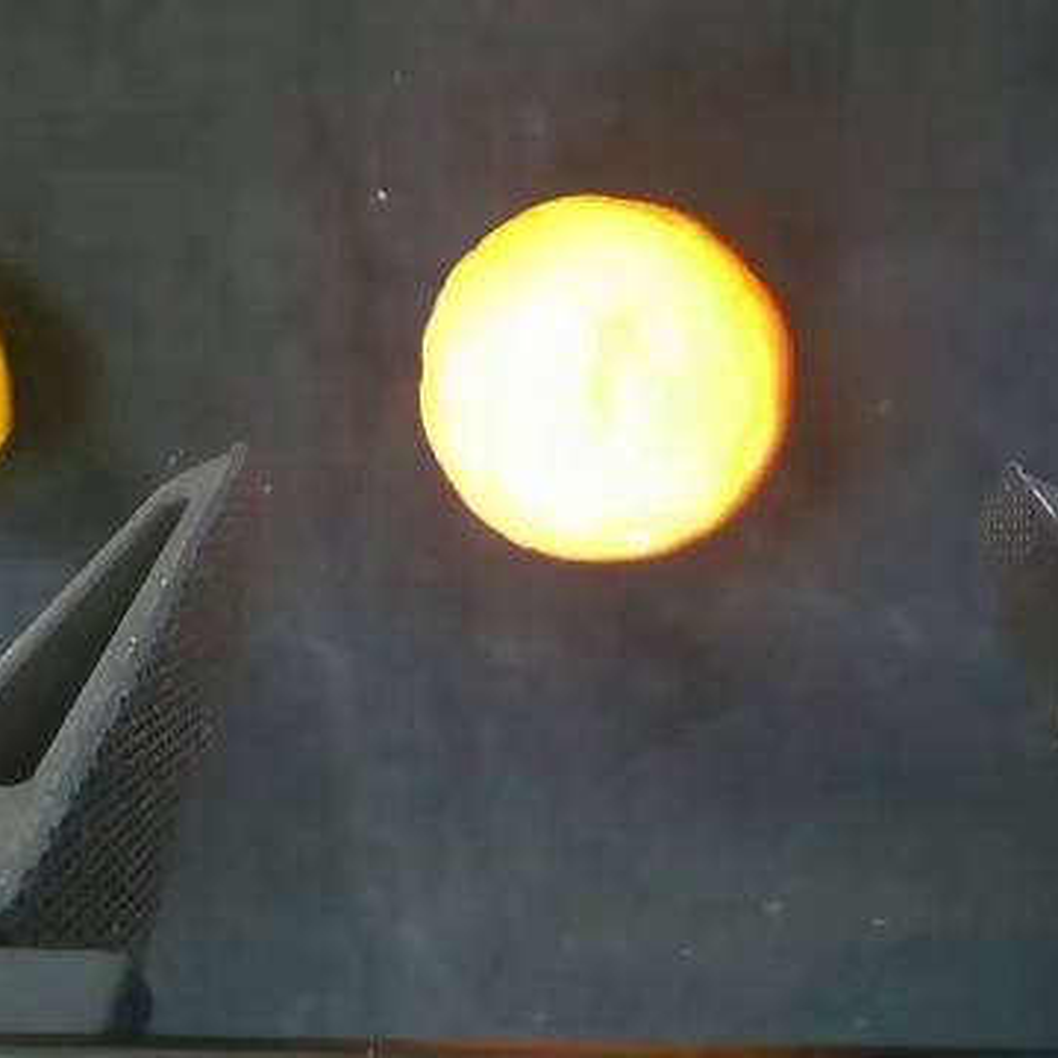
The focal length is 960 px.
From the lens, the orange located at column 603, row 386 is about 159 mm away.
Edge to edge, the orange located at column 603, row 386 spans 64 mm.
